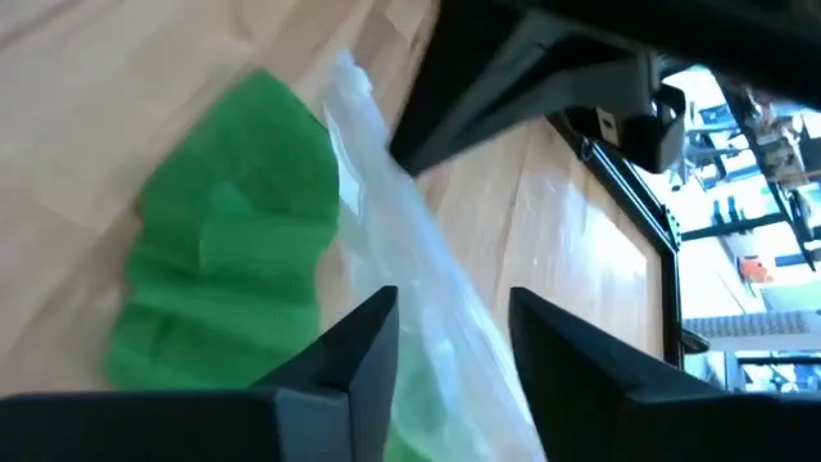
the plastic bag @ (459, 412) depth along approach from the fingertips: 13.5 cm
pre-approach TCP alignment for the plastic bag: right 1.9 cm, down 16.8 cm
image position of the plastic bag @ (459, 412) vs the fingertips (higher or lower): lower
